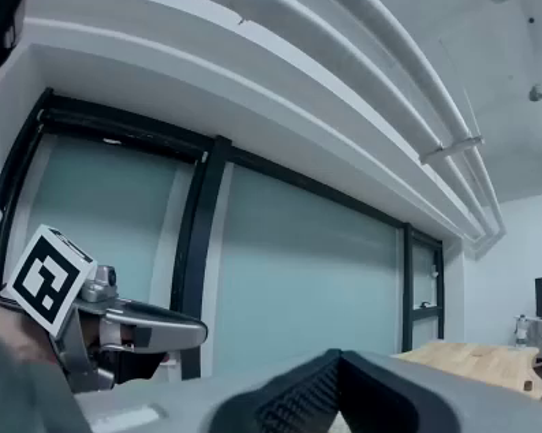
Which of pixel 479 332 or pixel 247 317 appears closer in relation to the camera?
pixel 247 317

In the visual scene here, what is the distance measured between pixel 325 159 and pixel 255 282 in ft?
2.44

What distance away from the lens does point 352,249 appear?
140.6 cm

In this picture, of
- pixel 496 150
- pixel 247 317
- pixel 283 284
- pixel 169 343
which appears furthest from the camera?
pixel 496 150

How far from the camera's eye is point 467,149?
0.92 metres

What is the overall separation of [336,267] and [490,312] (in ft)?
9.62

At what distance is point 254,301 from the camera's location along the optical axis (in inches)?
40.93

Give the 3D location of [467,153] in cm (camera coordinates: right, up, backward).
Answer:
(124.2, 48.6, -95.9)

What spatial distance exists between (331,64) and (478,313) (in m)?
3.69

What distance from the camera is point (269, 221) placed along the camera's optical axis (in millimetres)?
1190

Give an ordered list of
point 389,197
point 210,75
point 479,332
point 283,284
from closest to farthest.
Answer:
1. point 210,75
2. point 283,284
3. point 389,197
4. point 479,332

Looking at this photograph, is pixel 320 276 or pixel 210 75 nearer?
pixel 210 75

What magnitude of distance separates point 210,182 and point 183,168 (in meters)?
0.20

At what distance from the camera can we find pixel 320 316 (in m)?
1.16

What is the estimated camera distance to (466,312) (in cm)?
150.7

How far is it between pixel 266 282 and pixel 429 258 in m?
2.08

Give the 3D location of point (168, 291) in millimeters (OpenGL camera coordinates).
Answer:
(-471, -314, -896)

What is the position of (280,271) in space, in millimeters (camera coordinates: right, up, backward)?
(46, -302, -1140)

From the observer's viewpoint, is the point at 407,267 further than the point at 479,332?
No

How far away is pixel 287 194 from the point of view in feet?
4.21

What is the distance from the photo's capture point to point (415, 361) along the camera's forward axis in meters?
0.73

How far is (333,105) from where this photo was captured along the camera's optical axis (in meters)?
1.01

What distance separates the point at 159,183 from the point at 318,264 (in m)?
0.98
